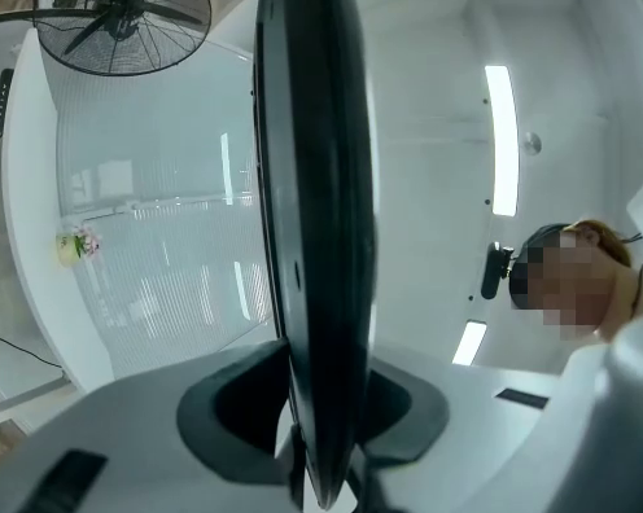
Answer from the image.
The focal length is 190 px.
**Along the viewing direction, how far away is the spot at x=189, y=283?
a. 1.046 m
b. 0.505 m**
a.

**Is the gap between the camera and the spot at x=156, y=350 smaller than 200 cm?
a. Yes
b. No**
a.

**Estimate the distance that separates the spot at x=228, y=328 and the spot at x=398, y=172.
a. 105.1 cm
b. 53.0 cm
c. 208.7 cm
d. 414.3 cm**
c.

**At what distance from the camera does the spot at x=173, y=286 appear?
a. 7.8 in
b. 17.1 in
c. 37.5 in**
c.

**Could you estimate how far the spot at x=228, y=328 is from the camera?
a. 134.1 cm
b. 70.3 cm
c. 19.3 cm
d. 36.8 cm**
a.

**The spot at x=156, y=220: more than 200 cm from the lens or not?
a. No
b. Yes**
a.

